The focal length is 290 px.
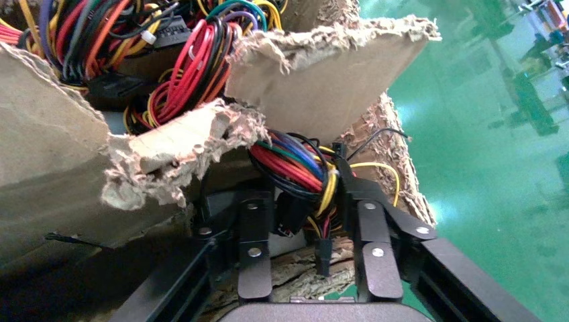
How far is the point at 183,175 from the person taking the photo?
0.077 meters

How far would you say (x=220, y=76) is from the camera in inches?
5.87

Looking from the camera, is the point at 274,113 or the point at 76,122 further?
the point at 274,113

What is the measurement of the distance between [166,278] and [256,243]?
1.01 inches

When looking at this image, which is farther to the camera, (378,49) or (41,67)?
(378,49)

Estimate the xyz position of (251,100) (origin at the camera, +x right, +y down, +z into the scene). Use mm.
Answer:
(-13, -24, 112)

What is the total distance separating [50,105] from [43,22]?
0.048 meters

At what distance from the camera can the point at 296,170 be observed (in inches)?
4.65

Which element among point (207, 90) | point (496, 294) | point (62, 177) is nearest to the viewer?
point (496, 294)

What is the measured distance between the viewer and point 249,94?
109 millimetres

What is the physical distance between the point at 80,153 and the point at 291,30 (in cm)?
24.1

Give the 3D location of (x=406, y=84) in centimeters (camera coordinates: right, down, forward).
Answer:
(77.5, -51.9, 188.6)

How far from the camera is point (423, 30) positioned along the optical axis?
120 mm

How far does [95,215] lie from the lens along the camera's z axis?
0.143m

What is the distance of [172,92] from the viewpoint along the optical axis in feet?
0.491

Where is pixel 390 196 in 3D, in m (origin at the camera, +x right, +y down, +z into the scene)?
(0.070, 0.021, 0.197)

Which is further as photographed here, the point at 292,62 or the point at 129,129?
the point at 129,129

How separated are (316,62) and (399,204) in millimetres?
122

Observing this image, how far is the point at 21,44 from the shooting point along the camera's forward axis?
0.431ft

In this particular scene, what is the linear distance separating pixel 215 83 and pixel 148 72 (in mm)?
68

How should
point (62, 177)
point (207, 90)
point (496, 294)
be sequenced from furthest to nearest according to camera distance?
point (207, 90)
point (62, 177)
point (496, 294)

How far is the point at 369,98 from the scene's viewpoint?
0.156 m
